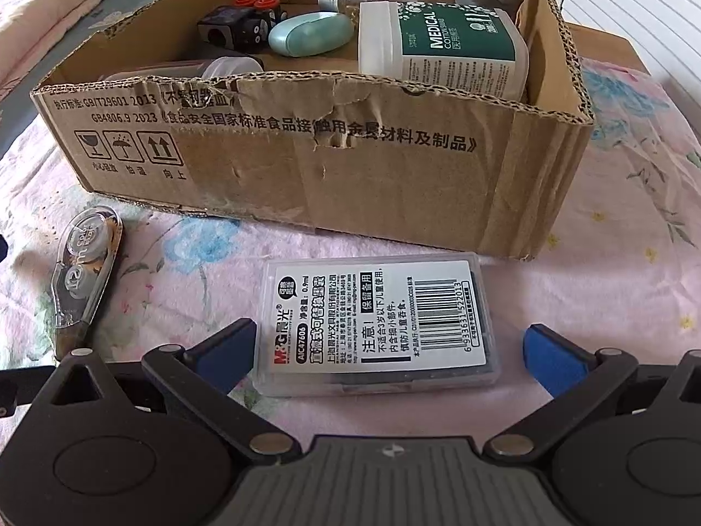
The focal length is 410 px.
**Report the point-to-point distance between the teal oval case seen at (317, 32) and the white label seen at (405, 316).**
Approx. 189 mm

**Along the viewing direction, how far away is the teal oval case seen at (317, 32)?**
Approx. 236 mm

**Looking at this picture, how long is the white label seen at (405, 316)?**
Approx. 80 mm

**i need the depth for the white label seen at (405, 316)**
Approx. 148 mm

